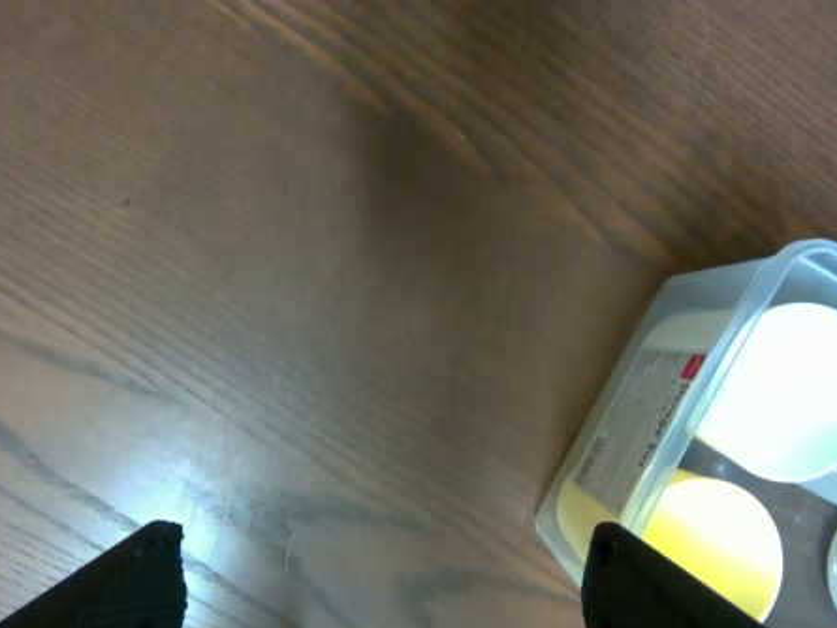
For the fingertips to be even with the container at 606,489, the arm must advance 14 cm.
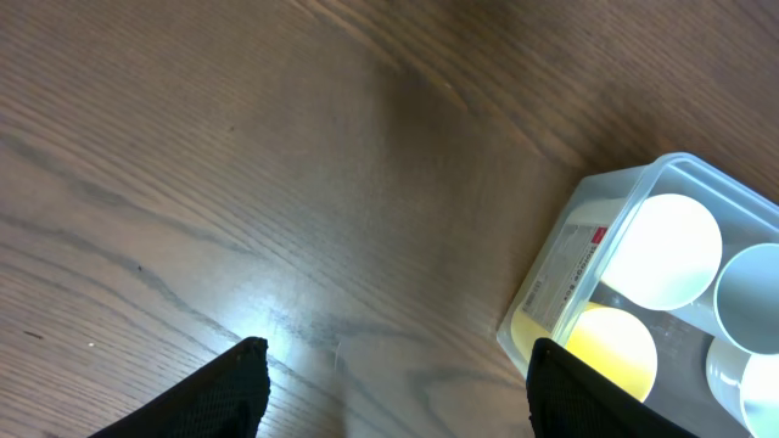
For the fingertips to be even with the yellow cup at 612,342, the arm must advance 12 cm.
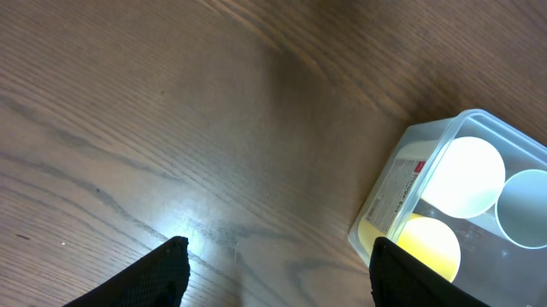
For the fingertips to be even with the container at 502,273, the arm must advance 19 cm.
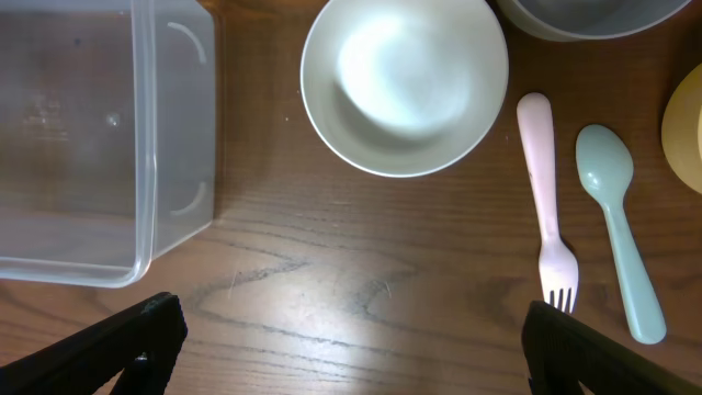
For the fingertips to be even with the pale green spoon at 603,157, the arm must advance 15 cm.
